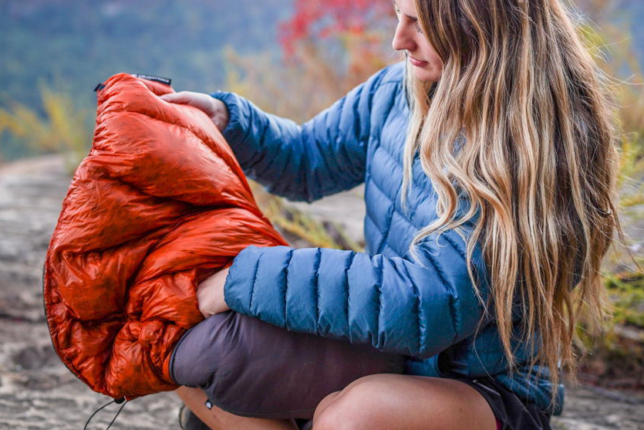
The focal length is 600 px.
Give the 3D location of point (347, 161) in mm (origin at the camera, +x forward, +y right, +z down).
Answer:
(1629, 68, -144)

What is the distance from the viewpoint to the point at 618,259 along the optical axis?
82.0 inches

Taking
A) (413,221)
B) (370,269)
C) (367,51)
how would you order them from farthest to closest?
(367,51)
(413,221)
(370,269)

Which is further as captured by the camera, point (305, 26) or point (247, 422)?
point (305, 26)

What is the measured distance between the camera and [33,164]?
5.24 metres

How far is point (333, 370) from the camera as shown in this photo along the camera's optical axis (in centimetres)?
119

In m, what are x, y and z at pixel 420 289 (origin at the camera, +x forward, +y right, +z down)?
(1.05, 0.17, 0.13)

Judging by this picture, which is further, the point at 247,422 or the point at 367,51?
the point at 367,51

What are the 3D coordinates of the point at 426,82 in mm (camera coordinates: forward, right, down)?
(1323, 228, -291)

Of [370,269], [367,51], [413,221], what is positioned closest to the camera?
[370,269]

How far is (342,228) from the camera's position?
110 inches

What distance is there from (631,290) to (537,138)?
1219mm

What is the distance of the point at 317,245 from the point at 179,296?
1.28 meters

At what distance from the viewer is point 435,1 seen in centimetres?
117

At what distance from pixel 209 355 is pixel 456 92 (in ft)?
2.28

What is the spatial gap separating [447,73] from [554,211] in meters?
0.34

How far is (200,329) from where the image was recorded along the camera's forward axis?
45.1 inches

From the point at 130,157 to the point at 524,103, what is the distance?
2.48 ft

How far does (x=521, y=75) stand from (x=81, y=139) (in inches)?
201

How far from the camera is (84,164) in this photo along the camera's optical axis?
1167mm

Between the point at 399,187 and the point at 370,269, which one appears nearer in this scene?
the point at 370,269

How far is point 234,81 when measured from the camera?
4.89 metres

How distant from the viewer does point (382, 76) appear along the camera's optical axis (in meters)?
1.60
